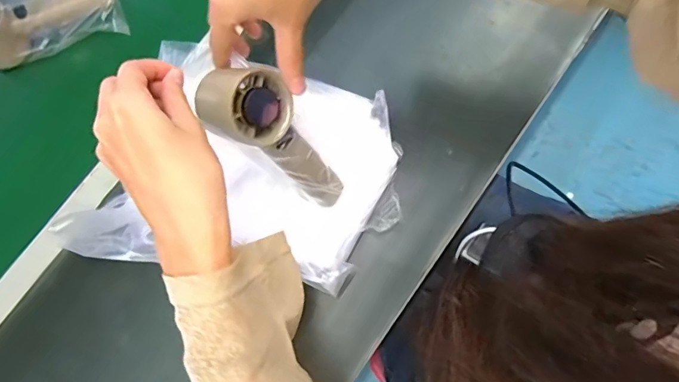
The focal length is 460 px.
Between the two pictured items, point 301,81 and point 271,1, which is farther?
point 301,81

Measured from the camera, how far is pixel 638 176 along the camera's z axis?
1.14 m

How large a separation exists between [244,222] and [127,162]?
0.579 ft

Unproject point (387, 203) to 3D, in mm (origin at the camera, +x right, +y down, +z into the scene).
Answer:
(47, 12, 445)

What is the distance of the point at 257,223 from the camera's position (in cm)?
44.2

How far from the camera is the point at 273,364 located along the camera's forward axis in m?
0.31

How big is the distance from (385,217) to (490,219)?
0.18 metres

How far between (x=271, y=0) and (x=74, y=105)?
0.40 meters

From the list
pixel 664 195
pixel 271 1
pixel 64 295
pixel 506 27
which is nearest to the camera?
pixel 271 1

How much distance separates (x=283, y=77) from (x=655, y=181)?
113.1 centimetres

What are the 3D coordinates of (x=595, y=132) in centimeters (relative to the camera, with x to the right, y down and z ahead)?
(64.3, -14.6, 115.2)

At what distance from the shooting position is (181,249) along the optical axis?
275 mm

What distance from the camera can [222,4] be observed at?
11.97 inches

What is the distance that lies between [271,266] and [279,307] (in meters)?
0.03

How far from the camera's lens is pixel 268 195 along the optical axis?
0.45 metres

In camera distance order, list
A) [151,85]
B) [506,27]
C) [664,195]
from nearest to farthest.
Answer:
[151,85], [506,27], [664,195]

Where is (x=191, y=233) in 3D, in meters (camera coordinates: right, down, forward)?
(-0.088, 0.025, 0.273)

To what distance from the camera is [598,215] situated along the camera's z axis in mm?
1160

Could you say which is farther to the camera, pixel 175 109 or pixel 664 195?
pixel 664 195

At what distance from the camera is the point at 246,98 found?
13.32 inches

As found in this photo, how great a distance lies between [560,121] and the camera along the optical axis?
118.1 centimetres

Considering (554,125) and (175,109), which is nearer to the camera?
(175,109)

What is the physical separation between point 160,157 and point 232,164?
166 millimetres
